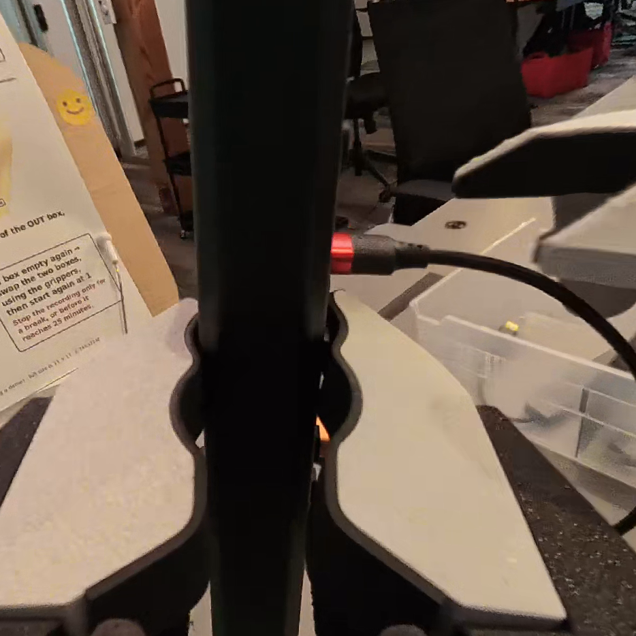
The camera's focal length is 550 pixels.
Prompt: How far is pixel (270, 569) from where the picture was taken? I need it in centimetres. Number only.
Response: 12.2

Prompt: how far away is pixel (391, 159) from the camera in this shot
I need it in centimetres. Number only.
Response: 332.1

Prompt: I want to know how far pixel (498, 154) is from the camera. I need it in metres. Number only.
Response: 0.141

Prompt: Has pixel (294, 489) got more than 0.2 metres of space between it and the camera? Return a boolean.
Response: False

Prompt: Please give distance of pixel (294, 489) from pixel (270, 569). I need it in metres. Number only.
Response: 0.023

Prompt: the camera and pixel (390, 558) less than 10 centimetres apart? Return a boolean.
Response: True

